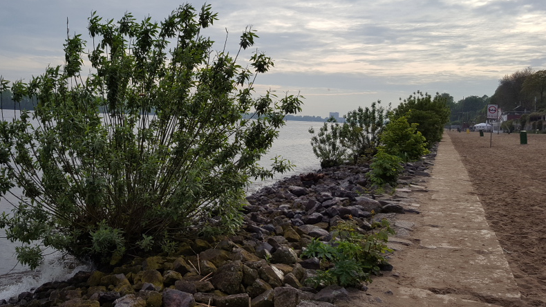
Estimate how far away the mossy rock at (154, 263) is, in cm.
520.7
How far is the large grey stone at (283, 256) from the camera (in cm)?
517.6
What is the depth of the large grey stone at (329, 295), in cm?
404.7
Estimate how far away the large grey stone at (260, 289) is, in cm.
427.3
